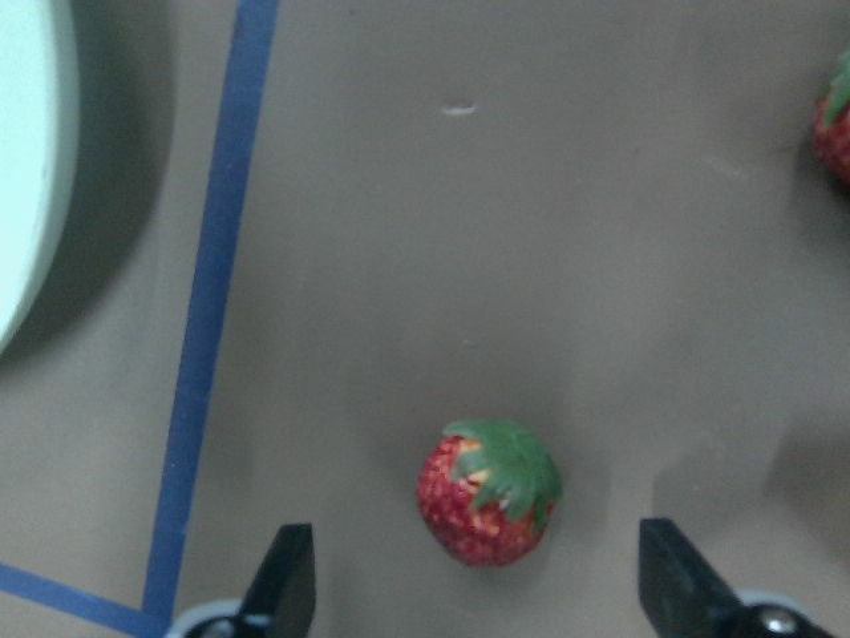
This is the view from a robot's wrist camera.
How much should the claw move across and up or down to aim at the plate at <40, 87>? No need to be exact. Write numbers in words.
Ten centimetres left and eleven centimetres up
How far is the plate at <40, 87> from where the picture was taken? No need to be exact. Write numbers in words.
Thirteen centimetres
